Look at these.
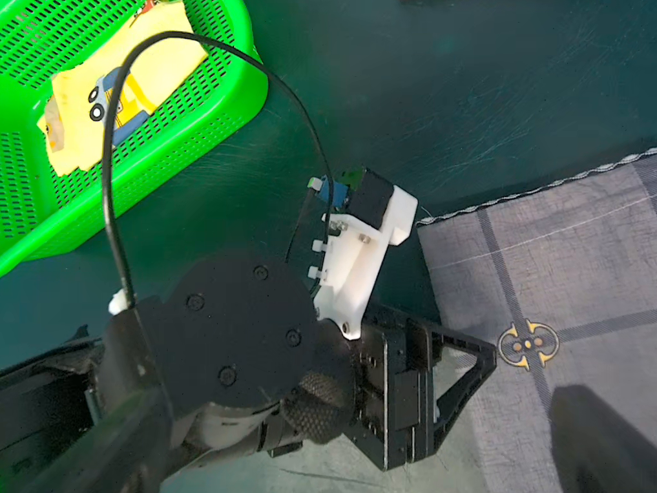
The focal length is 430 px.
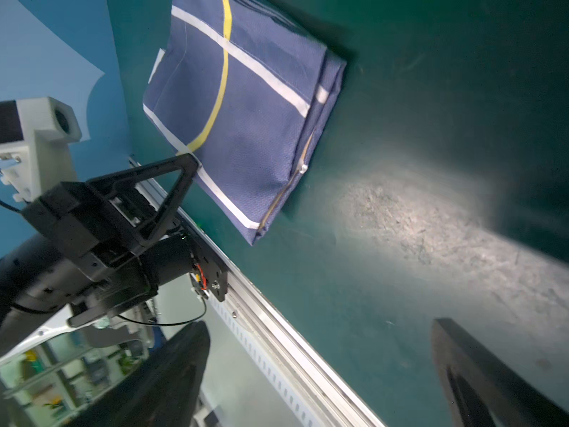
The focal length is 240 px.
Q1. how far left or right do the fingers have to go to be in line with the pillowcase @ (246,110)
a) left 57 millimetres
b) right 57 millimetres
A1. a

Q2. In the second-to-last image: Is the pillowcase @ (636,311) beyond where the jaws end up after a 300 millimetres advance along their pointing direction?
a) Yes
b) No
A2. b

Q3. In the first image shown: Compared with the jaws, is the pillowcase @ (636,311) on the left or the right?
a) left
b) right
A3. b

